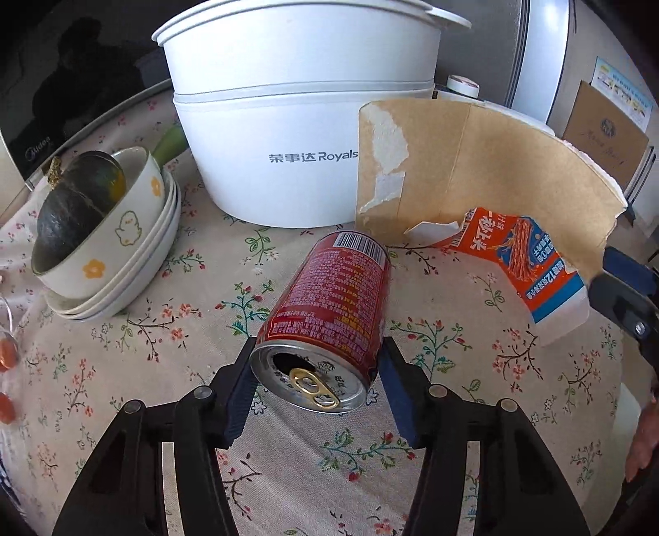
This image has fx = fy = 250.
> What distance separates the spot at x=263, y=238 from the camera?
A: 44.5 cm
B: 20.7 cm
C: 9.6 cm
B: 20.7 cm
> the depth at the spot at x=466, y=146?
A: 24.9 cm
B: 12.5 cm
B: 12.5 cm
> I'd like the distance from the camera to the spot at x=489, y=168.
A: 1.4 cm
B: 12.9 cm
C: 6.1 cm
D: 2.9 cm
B: 12.9 cm
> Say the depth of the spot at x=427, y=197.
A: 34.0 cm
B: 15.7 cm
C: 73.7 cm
B: 15.7 cm
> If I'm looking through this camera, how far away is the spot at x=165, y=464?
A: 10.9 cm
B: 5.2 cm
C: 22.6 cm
A: 10.9 cm
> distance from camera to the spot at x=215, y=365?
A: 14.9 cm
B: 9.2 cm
A: 14.9 cm
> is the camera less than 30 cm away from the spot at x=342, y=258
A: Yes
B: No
A: Yes
